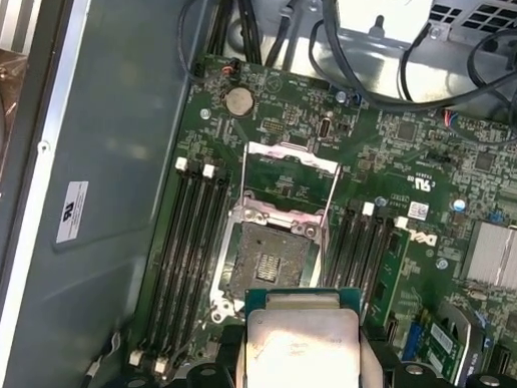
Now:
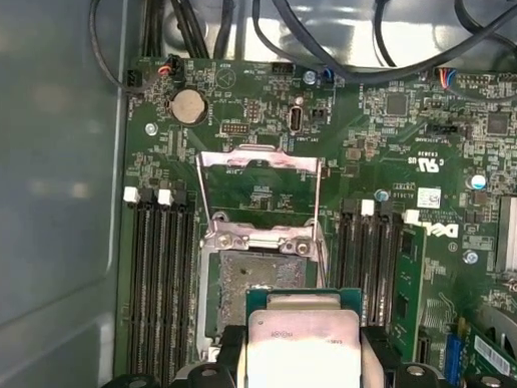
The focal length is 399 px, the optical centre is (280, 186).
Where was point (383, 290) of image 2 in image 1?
[368, 277]
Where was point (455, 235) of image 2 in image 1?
[433, 244]
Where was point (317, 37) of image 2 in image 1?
[353, 66]
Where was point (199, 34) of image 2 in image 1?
[257, 43]
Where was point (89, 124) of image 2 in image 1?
[162, 102]
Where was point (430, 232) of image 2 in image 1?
[413, 237]
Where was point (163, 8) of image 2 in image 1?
[231, 14]
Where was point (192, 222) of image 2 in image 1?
[225, 195]
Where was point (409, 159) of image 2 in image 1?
[408, 177]
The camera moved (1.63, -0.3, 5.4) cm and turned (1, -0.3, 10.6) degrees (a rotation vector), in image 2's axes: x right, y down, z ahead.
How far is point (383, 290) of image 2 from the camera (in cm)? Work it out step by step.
Same point in image 1: (368, 277)
Lens distortion: small
With the camera's turn undone = (368, 277) rotated by (-1, 0.3, -10.6) degrees = (386, 266)
Shift in y = 266 − 290 = -24 px
Pixels from centre = 266 − 186 = 80 px
Depth = (focal length × move down − pixels from centre × move ahead) / shift = (399 × (-0.3) − 80 × 5.4) / (-24) = (-119.7 − 432) / (-24) = -551.7 / (-24) = 23.0 cm
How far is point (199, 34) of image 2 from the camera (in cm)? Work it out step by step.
Same point in image 1: (257, 43)
Lens distortion: small
With the camera's turn undone = (257, 43) rotated by (-1, 0.3, -10.6) degrees = (234, 57)
Shift in x = 234 − 199 = 35 px
Pixels from centre = 234 − 280 = -46 px
Depth = (focal length × move right − pixels from centre × move ahead) / shift = (399 × 1.63 − (-46) × 5.4) / 35 = (650.37 − (-248.4)) / 35 = 898.77 / 35 = 25.7 cm
